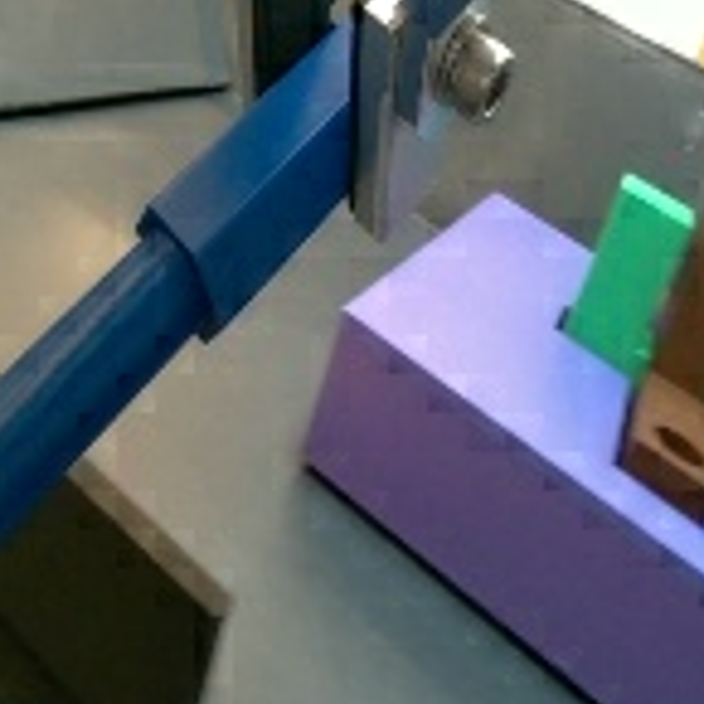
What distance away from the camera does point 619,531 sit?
0.817 ft

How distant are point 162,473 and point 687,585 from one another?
171 millimetres

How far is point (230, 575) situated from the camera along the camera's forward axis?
0.24 metres

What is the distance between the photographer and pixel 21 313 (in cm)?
29.1

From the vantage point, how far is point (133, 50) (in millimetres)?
501

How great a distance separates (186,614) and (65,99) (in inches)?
13.67

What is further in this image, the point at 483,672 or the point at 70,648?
the point at 483,672

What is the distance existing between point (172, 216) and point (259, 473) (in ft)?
0.59

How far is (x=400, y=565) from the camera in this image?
279 millimetres

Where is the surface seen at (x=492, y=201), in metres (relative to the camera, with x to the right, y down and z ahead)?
(0.082, -0.067, 0.450)

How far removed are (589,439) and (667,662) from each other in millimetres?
59

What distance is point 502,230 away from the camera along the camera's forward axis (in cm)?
42.0

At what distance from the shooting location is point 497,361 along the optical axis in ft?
0.96

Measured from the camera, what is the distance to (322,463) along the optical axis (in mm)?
289

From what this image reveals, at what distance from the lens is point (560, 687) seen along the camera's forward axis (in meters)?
0.27

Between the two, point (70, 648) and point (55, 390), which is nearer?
point (55, 390)

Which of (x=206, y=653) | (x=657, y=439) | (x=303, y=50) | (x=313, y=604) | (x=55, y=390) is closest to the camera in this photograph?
(x=55, y=390)

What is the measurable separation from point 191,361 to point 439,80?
222 mm

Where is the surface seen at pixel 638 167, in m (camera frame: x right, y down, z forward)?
(0.192, -0.094, 0.517)

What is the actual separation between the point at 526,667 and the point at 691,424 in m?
0.10

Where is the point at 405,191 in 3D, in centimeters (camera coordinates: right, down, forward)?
(0.9, -2.0, 12.7)

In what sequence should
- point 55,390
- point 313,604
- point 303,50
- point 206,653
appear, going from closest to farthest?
1. point 55,390
2. point 303,50
3. point 206,653
4. point 313,604

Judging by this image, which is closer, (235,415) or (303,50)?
(303,50)
